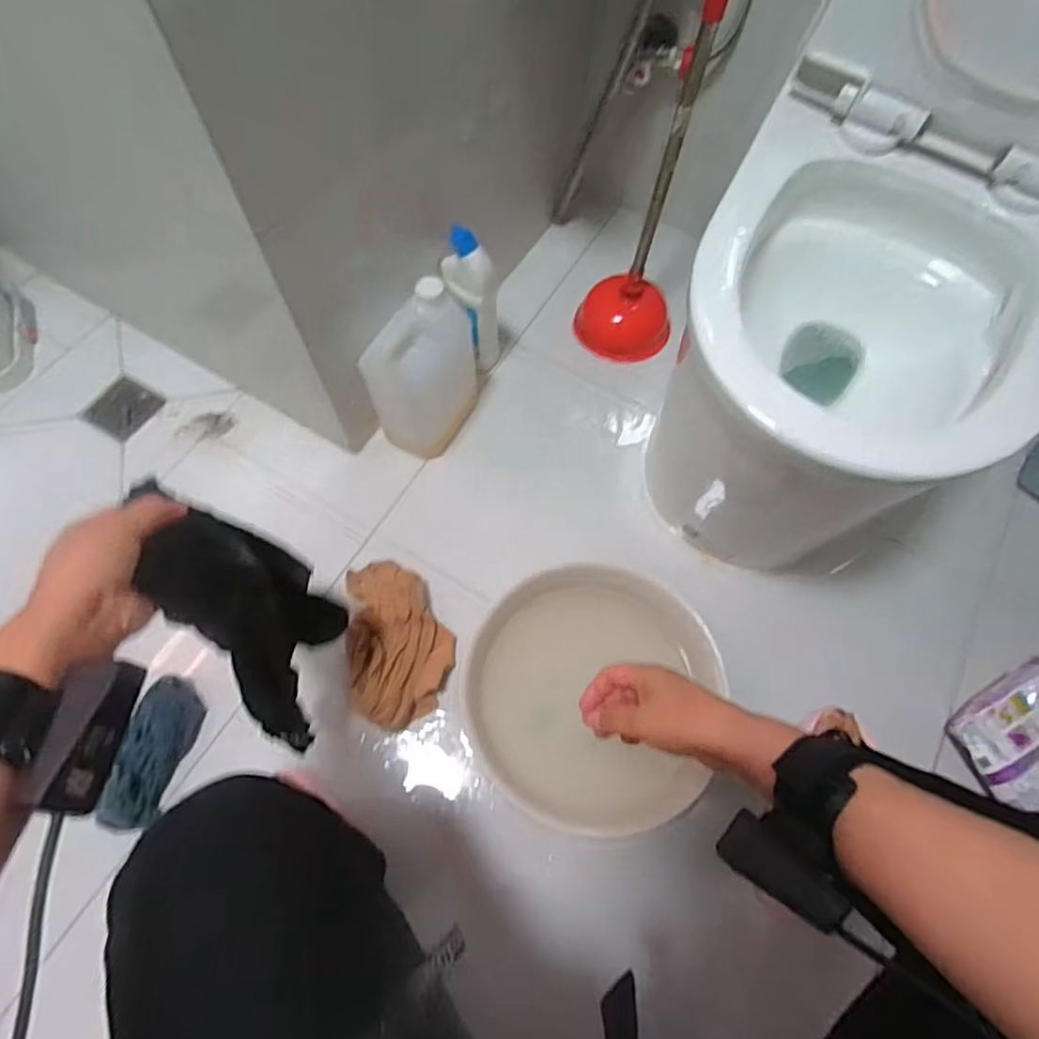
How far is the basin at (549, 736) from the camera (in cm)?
72.9
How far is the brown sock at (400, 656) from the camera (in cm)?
77.9
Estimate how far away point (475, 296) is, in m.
0.86
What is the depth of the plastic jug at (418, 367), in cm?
84.2
